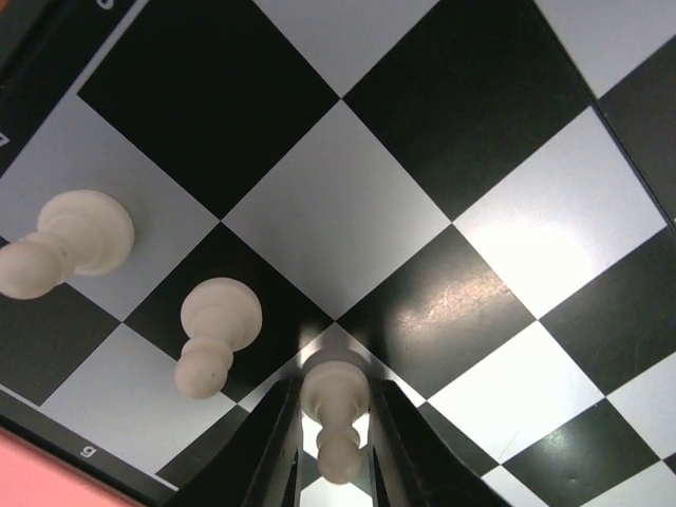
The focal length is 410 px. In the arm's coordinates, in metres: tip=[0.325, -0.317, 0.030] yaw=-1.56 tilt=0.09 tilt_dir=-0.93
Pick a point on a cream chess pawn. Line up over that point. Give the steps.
Cream chess pawn: pixel (82, 237)
Where the gripper would land: (337, 404)
Error right in the picture ≈ -0.043 m
Error up in the picture ≈ 0.044 m
Picture right, in the arm's axes = (cos(yaw), sin(yaw)) = (cos(-1.56), sin(-1.56)) = (0.011, -1.000)
Picture up, in the arm's axes = (-sin(yaw), cos(yaw)) = (1.000, 0.011)
Move = error right × picture right + error up × picture up = -0.043 × (0.011, -1.000) + 0.044 × (1.000, 0.011) = (0.044, 0.043) m
Target = tip + move = (0.325, -0.317) + (0.044, 0.043) = (0.369, -0.274) m
Length of the move = √(0.044² + 0.043²) = 0.062 m
Lined up before moving (within 0.02 m)? 0.062 ≥ 0.02, so no
